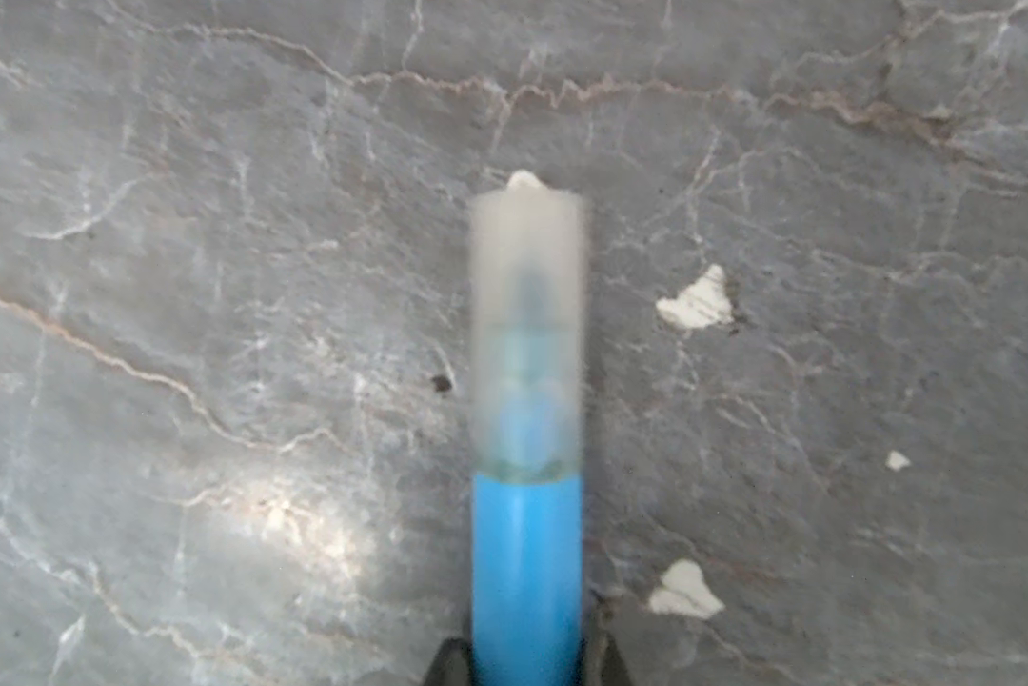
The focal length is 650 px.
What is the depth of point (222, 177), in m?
0.097
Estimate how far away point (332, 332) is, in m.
0.097
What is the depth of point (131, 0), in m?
0.097
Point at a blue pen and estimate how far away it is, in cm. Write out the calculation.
Position in the image: (546, 494)
Opposite edges: (473, 537), (581, 537)
Span in the image = 581 − 473 = 108 px
Real span ≈ 1.4 cm
Depth = focal length × real span ÷ span in the image = 650 × 1.4 ÷ 108 = 8.4 cm
